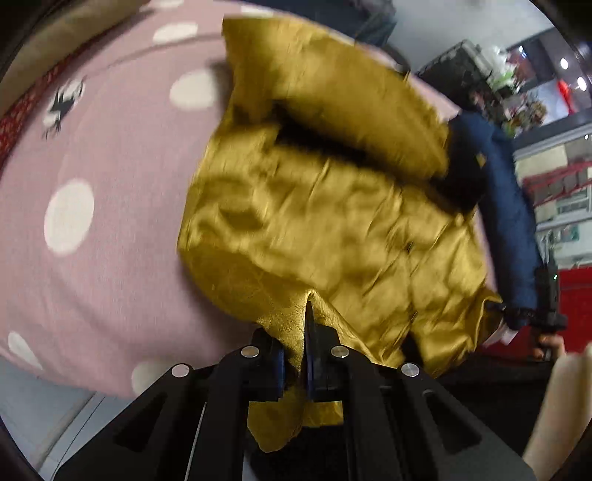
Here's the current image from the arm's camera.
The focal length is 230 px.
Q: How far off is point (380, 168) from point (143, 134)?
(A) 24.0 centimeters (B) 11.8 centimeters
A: (A)
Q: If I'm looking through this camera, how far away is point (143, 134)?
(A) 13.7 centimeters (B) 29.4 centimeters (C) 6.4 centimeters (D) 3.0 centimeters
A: (A)
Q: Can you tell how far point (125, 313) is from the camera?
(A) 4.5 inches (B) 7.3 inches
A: (A)
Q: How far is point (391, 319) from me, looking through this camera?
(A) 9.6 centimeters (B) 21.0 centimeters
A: (B)
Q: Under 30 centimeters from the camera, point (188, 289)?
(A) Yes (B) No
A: (A)
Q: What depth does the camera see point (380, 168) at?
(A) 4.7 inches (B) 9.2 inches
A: (B)
